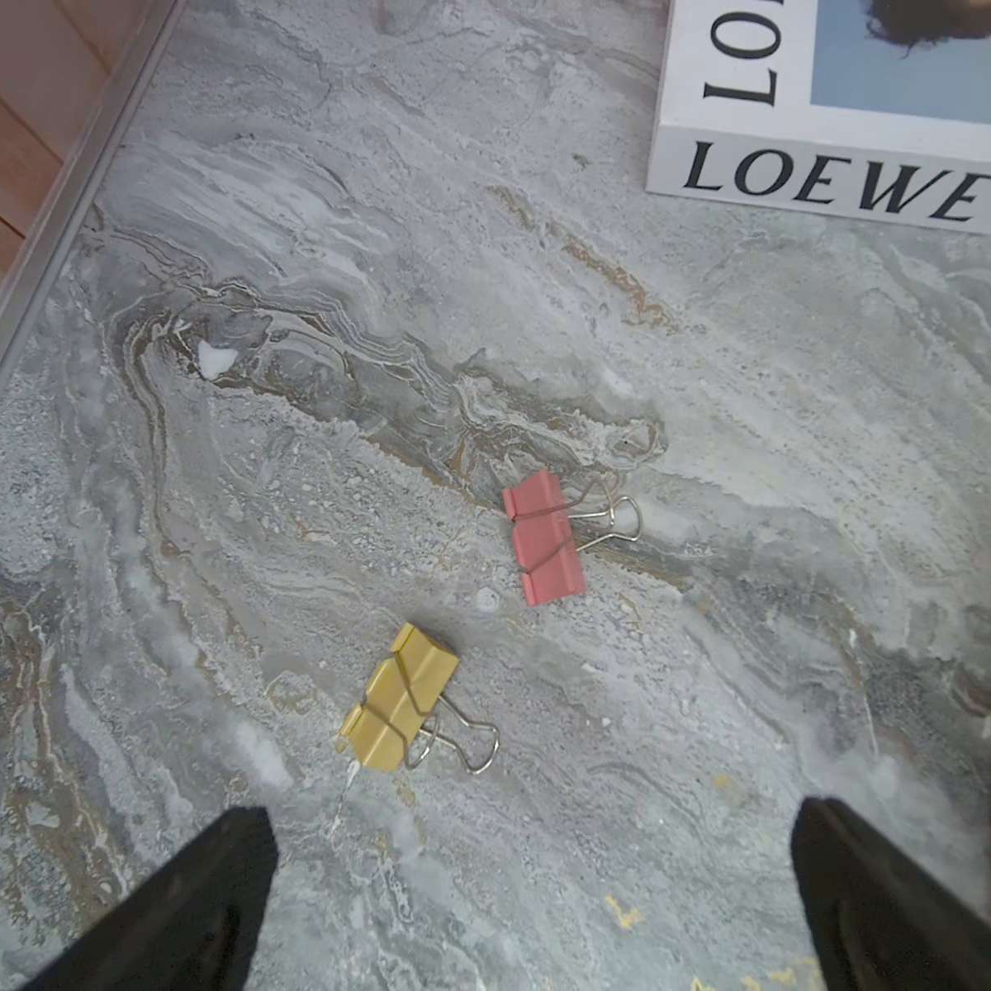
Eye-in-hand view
Which side edge, left or right, would the white LOEWE book leave the frame through if it took the longest horizontal path out?
left
If the arm must stay on the far side of the white LOEWE book from the yellow clip at column 399, row 719, which side of the white LOEWE book should it be on, left or right?
right
